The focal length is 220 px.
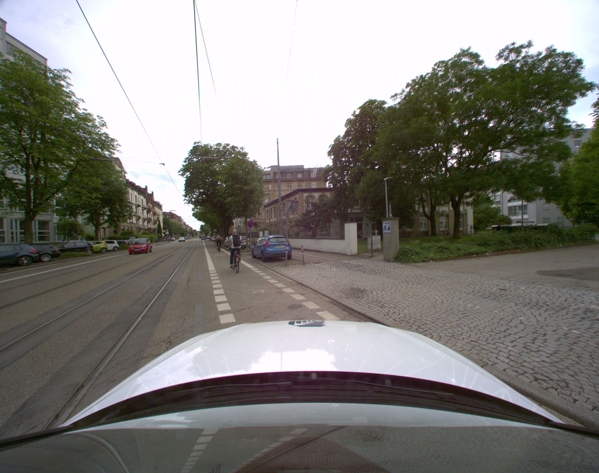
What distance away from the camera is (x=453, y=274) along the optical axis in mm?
6998

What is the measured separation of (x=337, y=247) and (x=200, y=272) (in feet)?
26.5

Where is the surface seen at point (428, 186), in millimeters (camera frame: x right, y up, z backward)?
(8101, 3165, -14595)

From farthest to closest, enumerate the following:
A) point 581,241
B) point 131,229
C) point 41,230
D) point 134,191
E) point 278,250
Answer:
point 134,191 > point 131,229 > point 41,230 > point 581,241 > point 278,250

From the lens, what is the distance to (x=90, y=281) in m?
7.85

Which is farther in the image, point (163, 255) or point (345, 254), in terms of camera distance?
point (163, 255)

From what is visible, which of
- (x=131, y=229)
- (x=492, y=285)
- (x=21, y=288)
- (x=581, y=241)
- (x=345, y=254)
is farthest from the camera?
(x=131, y=229)

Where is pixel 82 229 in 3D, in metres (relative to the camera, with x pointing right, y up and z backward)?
(-34.10, 0.86, -34.50)

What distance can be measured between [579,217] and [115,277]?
5301 centimetres

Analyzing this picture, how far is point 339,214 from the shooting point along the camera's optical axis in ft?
87.3

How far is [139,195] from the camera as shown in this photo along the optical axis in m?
72.6

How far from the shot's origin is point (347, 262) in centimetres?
1058

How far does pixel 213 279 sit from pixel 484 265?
31.6ft

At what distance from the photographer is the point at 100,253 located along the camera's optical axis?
23685mm

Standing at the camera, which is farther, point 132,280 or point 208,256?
point 208,256

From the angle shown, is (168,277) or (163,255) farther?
(163,255)

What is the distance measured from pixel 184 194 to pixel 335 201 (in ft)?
88.0

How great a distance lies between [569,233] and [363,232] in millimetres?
19182

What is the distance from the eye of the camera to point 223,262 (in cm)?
1237

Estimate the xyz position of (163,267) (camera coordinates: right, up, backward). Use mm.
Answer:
(-7060, -1580, -11273)

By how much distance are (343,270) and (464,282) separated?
3888 millimetres

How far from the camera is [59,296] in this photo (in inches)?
231

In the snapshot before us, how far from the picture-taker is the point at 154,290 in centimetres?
631
